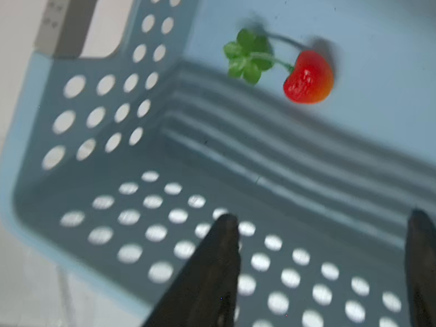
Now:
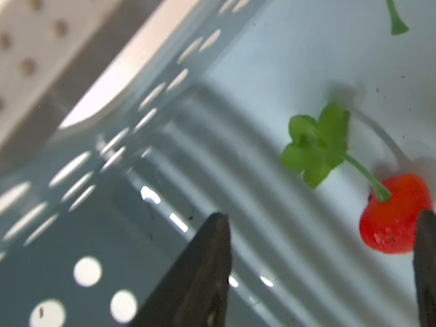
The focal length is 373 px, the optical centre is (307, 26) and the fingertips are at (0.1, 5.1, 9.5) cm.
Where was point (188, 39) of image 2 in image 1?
[138, 16]
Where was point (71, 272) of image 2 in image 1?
[141, 176]
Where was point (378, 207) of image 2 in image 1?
[292, 75]
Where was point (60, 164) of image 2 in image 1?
[98, 76]
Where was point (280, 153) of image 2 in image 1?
[228, 72]
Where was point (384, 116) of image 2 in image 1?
[285, 30]
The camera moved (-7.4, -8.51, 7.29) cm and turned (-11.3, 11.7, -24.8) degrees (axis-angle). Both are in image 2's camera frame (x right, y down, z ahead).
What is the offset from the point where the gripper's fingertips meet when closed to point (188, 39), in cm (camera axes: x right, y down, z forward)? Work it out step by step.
In image 1: (138, 16)
Lens distortion: small
Without the rotation = (138, 16) rotated by (11.3, -11.7, 24.8) degrees = (68, -165)
Shift in y = -165 - 39 = -204 px
Pixels from centre = -165 - 26 = -191 px
Depth = (focal length × move down - pixels from centre × move ahead) / shift = (373 × (-8.51) - (-191) × 7.29) / (-204) = (-3174.23 - (-1392.39)) / (-204) = -1781.84 / (-204) = 8.7 cm
Right of the camera = (x - centre x) × depth / focal length = (188 - 307) × 8.7 / 373 = -2.8 cm
Down from the camera = (y - centre y) × depth / focal length = (39 - 26) × 8.7 / 373 = 0.3 cm
Offset = (right, down, depth) - fingertips = (-2.8, 0.3, 8.7) - (0.1, 5.1, 9.5) = (-2.9, -4.8, -0.8) cm
Between the fingers? no
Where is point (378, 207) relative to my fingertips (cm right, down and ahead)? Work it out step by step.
In image 1: (292, 75)
Lens distortion: small
Without the rotation = (292, 75) rotated by (11.3, -11.7, 24.8) degrees = (212, -24)
Shift in y = -24 - 207 = -231 px
Pixels from centre = -24 - 26 = -50 px
Depth = (focal length × move down - pixels from centre × move ahead) / shift = (373 × (-8.51) - (-50) × 7.29) / (-231) = (-3174.23 - (-364.5)) / (-231) = -2809.73 / (-231) = 12.2 cm
Right of the camera ≈ 2.3 cm
Down from the camera ≈ 5.5 cm
Offset = (right, down, depth) - fingertips = (2.3, 5.5, 12.2) - (0.1, 5.1, 9.5) = (2.2, 0.4, 2.7) cm
Between the fingers? no
